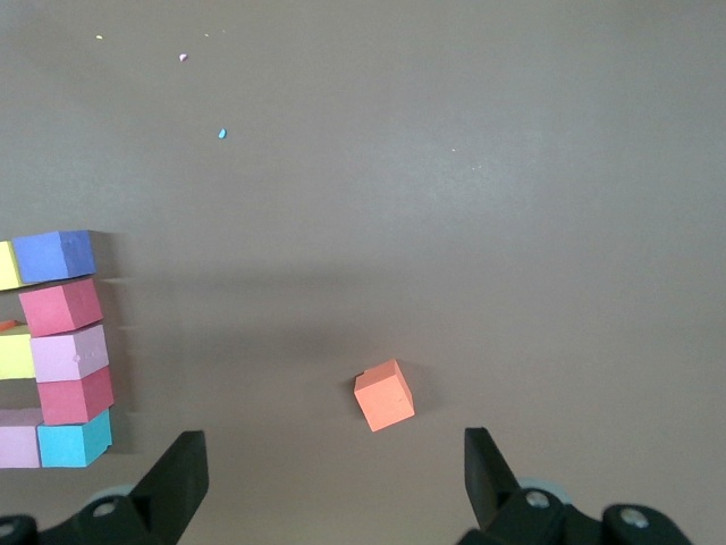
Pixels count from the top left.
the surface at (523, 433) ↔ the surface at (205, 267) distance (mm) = 503
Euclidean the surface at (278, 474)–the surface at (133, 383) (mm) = 249
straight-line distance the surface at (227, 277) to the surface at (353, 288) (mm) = 175
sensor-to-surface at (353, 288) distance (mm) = 602
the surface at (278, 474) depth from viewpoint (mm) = 642
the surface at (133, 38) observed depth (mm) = 569
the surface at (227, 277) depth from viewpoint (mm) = 607
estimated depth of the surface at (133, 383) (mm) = 633
